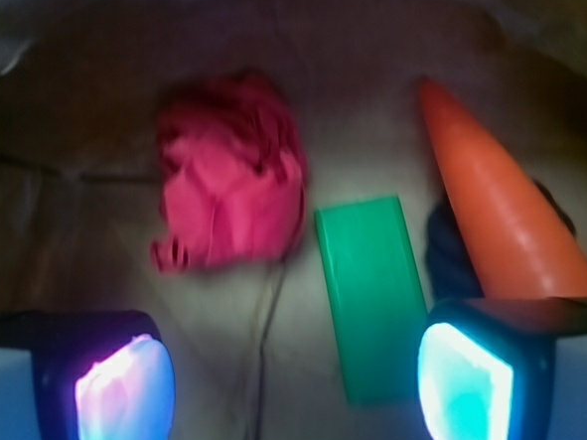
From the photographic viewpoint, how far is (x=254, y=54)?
93 millimetres

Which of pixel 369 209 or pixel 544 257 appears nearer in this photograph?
pixel 544 257

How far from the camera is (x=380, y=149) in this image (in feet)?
0.383

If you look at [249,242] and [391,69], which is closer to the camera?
[249,242]

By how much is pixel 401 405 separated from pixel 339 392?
0.021 metres

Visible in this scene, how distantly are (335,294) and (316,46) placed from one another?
76 mm

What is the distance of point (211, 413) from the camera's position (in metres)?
0.112

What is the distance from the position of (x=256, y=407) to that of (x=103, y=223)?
9.2 cm

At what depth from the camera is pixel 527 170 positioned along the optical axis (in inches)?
4.38

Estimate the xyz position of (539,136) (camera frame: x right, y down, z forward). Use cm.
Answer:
(8.5, -2.9, 11.0)

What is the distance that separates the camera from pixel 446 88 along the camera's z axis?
0.336 ft

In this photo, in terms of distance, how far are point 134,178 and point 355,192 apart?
88mm

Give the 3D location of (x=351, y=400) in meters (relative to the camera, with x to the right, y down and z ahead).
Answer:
(0.017, 0.054, 0.097)

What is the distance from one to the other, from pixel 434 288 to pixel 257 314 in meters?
0.060

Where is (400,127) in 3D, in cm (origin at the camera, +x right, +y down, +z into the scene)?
(3.7, -3.2, 11.4)

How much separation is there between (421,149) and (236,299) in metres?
0.085

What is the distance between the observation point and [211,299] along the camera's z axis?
0.389ft

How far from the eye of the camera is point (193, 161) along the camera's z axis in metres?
0.075

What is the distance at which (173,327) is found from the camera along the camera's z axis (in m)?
0.118

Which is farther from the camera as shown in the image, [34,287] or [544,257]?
[34,287]

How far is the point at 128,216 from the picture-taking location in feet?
0.420
